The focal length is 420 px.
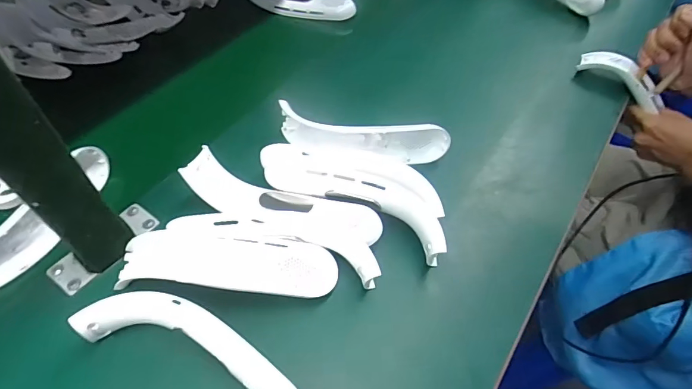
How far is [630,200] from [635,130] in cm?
14.0

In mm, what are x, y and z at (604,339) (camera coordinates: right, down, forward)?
(409, 230, 661)

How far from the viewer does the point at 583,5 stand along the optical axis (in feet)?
2.34

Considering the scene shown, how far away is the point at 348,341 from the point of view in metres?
0.38

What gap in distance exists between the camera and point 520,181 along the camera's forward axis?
1.584 ft

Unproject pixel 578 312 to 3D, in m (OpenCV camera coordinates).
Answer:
(0.390, 0.198, 0.700)

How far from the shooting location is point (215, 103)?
1.750ft

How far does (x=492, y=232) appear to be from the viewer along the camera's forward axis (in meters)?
0.44

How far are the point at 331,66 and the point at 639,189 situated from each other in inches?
21.37

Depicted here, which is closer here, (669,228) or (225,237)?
(225,237)

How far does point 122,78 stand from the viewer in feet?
1.98

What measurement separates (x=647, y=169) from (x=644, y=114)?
0.17 metres

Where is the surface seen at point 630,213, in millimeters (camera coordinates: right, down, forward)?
(460, 30, 674)

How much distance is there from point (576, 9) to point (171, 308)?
784mm

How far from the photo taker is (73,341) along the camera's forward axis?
1.169ft

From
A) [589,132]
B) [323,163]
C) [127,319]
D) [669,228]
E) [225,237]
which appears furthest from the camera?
[669,228]

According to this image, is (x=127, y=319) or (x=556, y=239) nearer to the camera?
(x=127, y=319)

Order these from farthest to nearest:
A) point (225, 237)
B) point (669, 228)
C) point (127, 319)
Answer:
point (669, 228), point (225, 237), point (127, 319)

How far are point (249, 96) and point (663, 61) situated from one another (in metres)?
0.57

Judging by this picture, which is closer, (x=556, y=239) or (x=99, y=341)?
(x=99, y=341)

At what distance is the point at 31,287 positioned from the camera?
38.4 centimetres

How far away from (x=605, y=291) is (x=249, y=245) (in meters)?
0.59

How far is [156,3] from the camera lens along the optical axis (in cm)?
66.5
